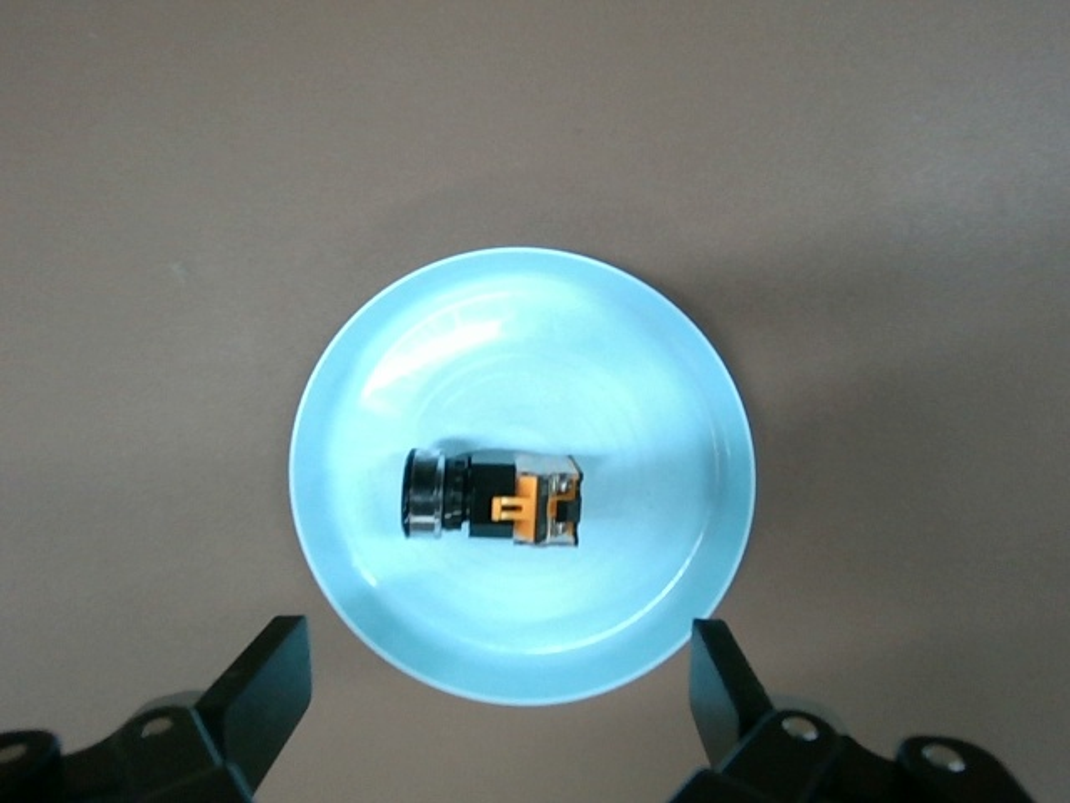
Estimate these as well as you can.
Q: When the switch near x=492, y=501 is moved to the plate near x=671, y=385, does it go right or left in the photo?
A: right
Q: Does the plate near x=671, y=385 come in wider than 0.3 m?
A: no
